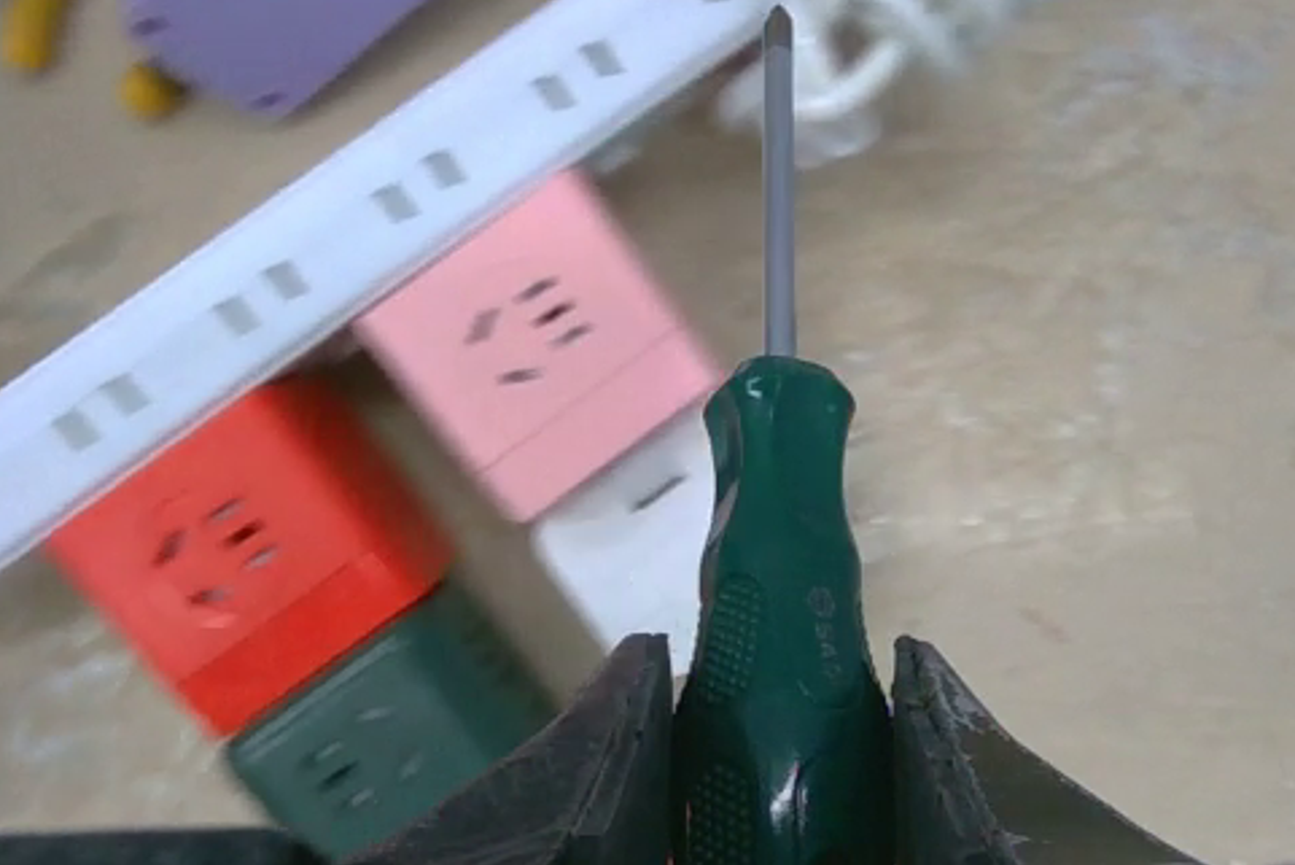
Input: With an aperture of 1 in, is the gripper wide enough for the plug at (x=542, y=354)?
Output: No.
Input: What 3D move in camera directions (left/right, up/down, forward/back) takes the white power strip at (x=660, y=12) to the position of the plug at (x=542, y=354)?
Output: Left 1.1 in; down 2.9 in; forward 0.2 in.
